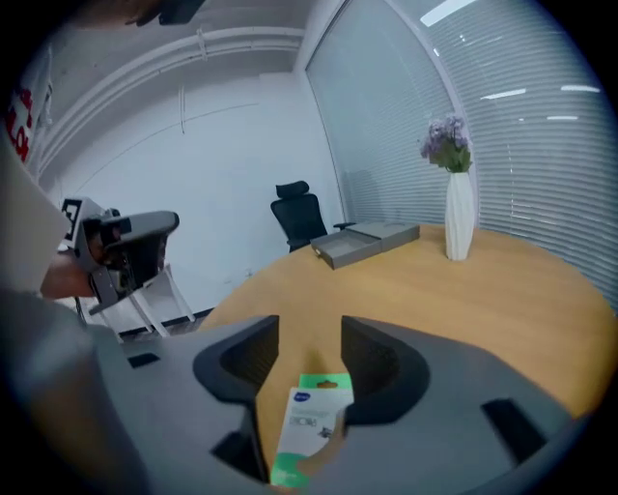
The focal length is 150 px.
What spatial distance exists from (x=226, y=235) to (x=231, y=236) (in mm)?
47

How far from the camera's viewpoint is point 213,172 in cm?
110.6

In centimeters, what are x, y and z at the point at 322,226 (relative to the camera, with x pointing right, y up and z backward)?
(12.1, 20.9, -146.6)

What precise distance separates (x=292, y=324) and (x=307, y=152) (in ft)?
5.012

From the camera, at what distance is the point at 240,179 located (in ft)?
3.928

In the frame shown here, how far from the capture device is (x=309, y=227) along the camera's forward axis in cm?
139.7

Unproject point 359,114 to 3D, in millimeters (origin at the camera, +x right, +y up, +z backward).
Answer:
(320, 858, -726)

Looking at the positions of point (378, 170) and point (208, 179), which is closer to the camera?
point (378, 170)

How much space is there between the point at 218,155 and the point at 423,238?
5.259 feet

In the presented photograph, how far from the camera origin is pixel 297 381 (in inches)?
5.69

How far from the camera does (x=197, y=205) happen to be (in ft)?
3.697

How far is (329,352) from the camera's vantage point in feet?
0.577

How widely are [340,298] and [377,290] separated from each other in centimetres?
7.5

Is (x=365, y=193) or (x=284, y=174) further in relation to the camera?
(x=284, y=174)

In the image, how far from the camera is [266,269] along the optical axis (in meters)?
0.513

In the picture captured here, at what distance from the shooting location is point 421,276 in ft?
0.856

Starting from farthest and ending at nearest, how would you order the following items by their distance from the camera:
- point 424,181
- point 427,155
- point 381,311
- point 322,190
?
point 322,190, point 424,181, point 427,155, point 381,311
